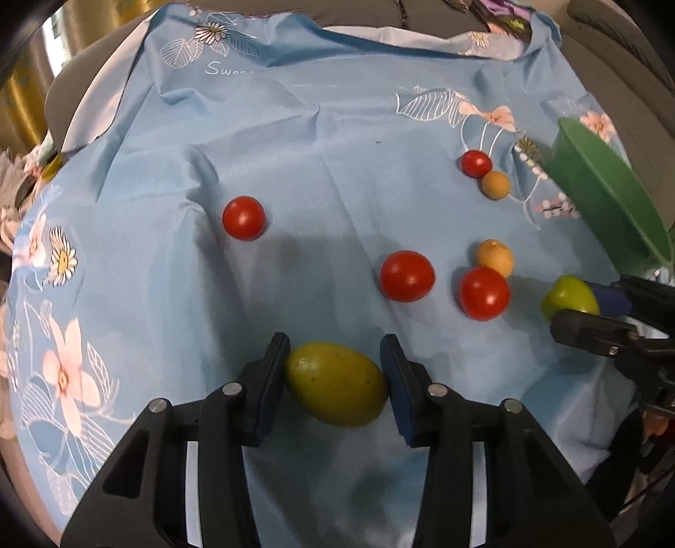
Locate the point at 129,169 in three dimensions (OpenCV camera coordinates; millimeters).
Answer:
(-187, -95, 160)

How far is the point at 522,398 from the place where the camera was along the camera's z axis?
0.364ft

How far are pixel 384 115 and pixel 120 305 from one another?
0.267 metres

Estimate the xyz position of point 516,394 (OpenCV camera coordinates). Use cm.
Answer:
(10.5, 7.0, 11.4)

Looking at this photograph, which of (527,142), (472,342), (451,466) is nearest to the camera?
(451,466)

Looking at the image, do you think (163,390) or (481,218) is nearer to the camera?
(163,390)

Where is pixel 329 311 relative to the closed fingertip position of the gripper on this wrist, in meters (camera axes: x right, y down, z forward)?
(-0.004, -0.015, 0.008)

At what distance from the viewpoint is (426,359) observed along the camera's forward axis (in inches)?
5.04

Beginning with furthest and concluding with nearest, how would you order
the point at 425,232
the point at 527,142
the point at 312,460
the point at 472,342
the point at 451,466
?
1. the point at 527,142
2. the point at 425,232
3. the point at 472,342
4. the point at 312,460
5. the point at 451,466

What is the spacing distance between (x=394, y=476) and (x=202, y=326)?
115mm

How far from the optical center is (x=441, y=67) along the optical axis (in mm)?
349

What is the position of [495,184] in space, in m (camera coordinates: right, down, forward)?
(0.128, -0.075, 0.174)

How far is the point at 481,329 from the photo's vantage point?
135 millimetres

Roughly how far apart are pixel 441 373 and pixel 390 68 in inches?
17.16

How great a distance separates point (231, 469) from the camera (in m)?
0.045

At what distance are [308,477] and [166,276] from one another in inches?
5.04

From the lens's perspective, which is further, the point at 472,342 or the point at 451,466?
the point at 472,342

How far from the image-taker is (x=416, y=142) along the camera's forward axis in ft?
0.696

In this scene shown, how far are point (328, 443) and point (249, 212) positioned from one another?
133mm

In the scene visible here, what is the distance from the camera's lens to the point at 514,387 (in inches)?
4.59

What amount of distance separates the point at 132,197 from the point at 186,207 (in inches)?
2.86

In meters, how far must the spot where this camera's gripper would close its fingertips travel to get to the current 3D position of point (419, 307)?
0.051

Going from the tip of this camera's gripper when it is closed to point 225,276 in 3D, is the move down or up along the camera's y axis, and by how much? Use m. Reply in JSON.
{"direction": "up", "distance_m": 0.034}

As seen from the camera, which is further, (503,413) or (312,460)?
(312,460)

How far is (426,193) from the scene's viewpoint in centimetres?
18.3

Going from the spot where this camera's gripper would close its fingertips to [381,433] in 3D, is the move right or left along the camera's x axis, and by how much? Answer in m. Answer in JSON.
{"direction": "right", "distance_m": 0.021}

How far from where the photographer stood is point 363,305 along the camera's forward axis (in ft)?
0.463
